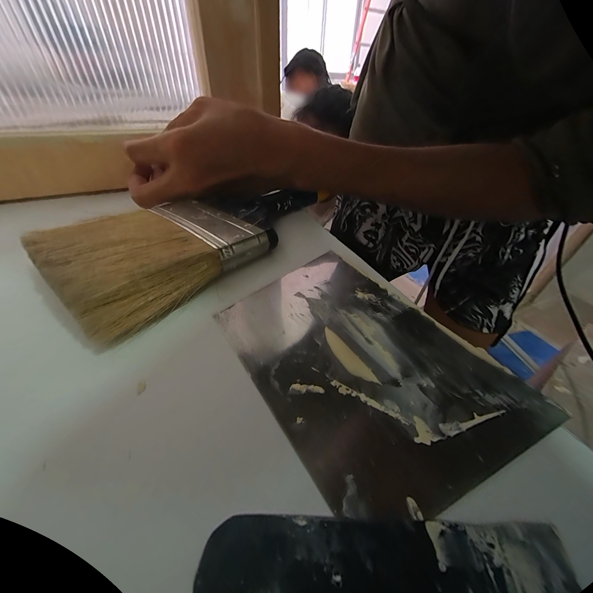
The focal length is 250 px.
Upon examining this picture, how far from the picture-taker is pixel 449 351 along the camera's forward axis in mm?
120

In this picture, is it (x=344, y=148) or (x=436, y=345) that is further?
(x=344, y=148)

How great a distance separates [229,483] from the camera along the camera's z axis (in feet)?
0.25

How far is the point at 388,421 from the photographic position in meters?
0.09

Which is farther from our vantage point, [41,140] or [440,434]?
[41,140]

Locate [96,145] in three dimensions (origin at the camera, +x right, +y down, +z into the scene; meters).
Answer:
(-0.185, -0.140, 0.233)

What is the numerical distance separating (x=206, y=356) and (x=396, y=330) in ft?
0.31

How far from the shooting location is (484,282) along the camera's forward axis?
14.67 inches

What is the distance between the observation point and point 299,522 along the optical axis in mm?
73

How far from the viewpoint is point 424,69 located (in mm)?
320

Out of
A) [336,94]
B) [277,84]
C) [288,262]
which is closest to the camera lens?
[288,262]

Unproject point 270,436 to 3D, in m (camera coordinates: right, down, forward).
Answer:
(-0.009, 0.049, 0.088)

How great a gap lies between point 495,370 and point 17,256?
0.29 m

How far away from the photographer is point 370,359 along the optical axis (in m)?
0.12

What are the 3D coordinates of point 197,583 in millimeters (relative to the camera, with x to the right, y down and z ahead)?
(-25, 73, 64)

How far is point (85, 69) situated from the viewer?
1.659 feet

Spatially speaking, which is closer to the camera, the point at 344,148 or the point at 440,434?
the point at 440,434

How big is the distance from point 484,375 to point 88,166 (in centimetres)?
35.0

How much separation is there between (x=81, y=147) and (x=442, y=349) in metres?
0.33

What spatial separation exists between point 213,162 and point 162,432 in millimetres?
182

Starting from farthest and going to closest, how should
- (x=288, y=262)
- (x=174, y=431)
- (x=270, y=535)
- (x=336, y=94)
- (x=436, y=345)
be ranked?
(x=336, y=94)
(x=288, y=262)
(x=436, y=345)
(x=174, y=431)
(x=270, y=535)

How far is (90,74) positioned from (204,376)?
736 millimetres

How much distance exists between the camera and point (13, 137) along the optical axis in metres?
0.21
